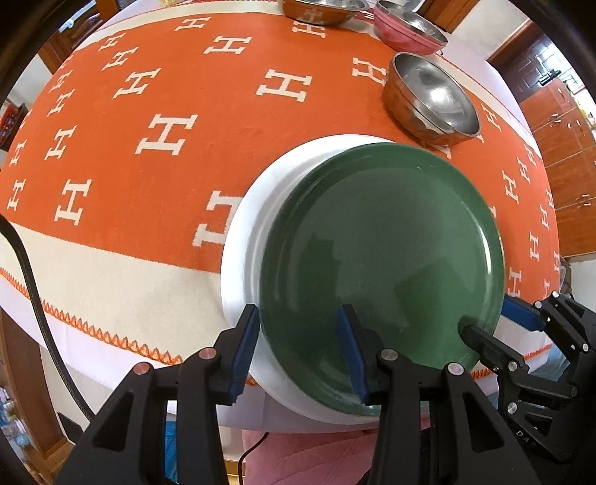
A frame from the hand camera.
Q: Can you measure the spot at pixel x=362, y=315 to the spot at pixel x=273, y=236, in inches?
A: The direct distance between the spot at pixel x=362, y=315 and the spot at pixel x=273, y=236 works out to 2.6in.
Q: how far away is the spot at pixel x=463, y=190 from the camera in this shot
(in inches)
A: The range from the camera to the spot at pixel x=463, y=190 is 5.2in.
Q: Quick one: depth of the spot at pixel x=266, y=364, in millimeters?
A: In this image, the depth of the spot at pixel x=266, y=364 is roughly 128mm.
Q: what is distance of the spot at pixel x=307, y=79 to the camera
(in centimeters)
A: The spot at pixel x=307, y=79 has a depth from the camera of 18.2cm.
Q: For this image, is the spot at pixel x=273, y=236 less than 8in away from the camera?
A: yes
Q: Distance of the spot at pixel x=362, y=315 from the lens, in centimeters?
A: Looking through the camera, the spot at pixel x=362, y=315 is about 12.5cm away.
